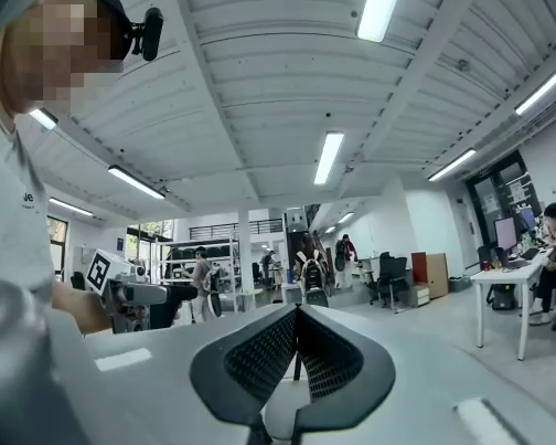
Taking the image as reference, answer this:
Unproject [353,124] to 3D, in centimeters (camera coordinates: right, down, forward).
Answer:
(100.8, -136.8, 196.0)

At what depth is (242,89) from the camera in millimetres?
1480

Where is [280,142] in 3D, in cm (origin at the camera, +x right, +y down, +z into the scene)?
(2.2, -118.4, 236.1)

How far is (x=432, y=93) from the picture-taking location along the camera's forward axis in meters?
1.22

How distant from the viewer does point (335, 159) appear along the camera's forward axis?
2812 millimetres

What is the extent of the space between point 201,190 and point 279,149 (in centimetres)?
212.3

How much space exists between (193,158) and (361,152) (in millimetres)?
2784

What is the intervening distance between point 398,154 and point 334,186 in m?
1.66

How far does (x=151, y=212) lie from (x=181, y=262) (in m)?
2.01

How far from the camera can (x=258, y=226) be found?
17.703 feet

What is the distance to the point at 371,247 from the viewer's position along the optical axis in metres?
4.67

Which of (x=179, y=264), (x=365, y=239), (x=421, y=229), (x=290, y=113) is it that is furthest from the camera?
(x=365, y=239)

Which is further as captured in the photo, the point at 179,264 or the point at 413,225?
the point at 179,264

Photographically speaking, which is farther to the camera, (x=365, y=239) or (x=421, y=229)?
(x=365, y=239)

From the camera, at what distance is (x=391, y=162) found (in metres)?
2.74

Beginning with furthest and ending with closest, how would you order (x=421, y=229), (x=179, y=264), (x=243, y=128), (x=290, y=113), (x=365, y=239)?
(x=365, y=239) → (x=179, y=264) → (x=421, y=229) → (x=243, y=128) → (x=290, y=113)

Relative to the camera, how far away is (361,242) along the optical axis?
501.6cm

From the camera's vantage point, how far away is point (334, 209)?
4796mm

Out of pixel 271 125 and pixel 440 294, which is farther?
pixel 440 294

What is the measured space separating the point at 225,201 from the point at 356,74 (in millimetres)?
3853

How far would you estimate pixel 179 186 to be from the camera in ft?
10.85

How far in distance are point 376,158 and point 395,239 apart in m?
2.08

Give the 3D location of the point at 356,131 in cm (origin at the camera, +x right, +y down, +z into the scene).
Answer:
(112.6, -134.3, 210.4)
